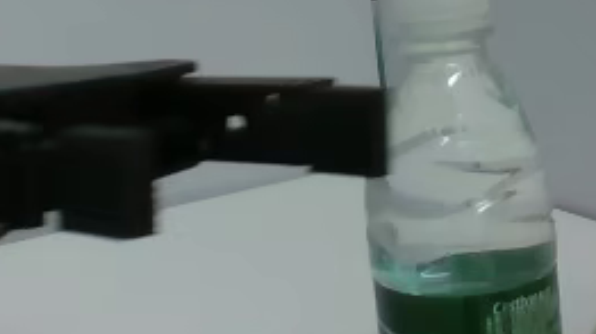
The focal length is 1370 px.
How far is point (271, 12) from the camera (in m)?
0.91
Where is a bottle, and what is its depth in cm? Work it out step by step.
Position in the image: (460, 228)
Edge pixels: (370, 261), (554, 246)
Span in the image = √((554 − 370)² + (261 − 246)²) = 185 px
True span ≈ 5.7 cm
Depth = focal length × true span / span in the image = 1370 × 5.7 / 185 = 42.2 cm
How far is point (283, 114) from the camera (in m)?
0.35
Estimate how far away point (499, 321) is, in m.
0.42
